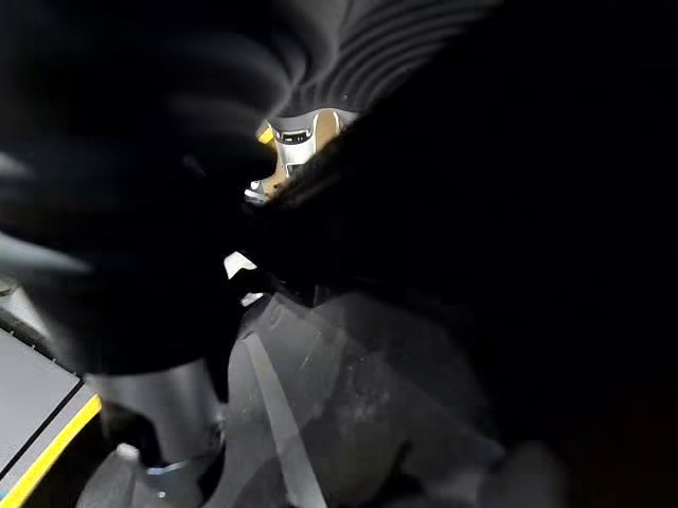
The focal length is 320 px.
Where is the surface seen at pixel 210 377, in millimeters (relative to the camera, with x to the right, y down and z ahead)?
(-27, 25, 73)

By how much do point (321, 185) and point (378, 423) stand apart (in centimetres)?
10.0

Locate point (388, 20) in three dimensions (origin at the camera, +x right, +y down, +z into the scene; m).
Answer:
(0.012, -0.049, 0.062)

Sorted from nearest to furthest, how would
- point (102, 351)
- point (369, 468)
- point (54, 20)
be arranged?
point (54, 20), point (102, 351), point (369, 468)

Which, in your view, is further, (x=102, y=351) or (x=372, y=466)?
(x=372, y=466)

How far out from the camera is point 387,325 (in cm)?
13.2

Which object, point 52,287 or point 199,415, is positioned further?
point 199,415

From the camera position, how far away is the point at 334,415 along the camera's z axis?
0.135 metres

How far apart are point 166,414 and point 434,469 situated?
0.056 metres

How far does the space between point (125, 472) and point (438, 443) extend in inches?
4.51

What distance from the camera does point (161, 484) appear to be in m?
0.078

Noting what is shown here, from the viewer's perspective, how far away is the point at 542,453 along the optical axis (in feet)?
0.160

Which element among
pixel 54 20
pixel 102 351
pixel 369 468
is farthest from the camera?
pixel 369 468

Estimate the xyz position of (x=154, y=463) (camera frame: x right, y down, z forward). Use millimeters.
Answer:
(-42, 46, 75)

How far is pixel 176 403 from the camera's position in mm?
69

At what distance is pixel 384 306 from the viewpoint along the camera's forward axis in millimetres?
133

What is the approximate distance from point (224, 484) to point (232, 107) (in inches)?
5.48

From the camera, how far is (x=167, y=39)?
0.043 metres

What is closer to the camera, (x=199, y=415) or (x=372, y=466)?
(x=199, y=415)

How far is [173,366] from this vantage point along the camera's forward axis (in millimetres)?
65

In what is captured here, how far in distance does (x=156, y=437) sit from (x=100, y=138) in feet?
0.210

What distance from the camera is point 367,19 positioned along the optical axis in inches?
2.50
